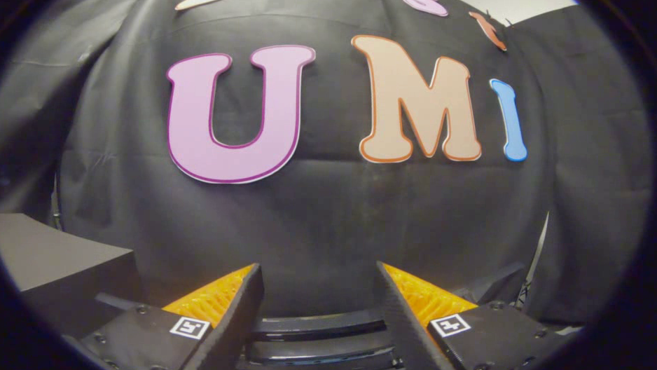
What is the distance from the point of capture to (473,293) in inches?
20.25

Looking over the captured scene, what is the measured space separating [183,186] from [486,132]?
2.397 feet

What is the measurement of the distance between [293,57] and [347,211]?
366 millimetres

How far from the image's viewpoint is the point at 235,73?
373 mm

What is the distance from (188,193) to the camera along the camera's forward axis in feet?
1.197

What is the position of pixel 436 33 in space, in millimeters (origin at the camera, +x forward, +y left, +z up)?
(477, -327, 513)

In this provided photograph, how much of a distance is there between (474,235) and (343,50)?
1.970 feet

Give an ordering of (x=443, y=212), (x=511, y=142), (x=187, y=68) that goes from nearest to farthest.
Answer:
1. (x=187, y=68)
2. (x=443, y=212)
3. (x=511, y=142)

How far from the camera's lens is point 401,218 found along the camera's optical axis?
0.447 m

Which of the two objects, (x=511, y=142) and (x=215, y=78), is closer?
(x=215, y=78)

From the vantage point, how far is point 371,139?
0.423 metres

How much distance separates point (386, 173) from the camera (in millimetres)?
435

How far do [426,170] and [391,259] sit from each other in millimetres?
228

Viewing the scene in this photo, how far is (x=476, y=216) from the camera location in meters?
0.497

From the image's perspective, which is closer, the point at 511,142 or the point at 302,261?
the point at 302,261

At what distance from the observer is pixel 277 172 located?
1.288 ft

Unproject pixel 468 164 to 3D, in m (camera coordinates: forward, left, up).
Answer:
(0.485, -0.344, 0.056)
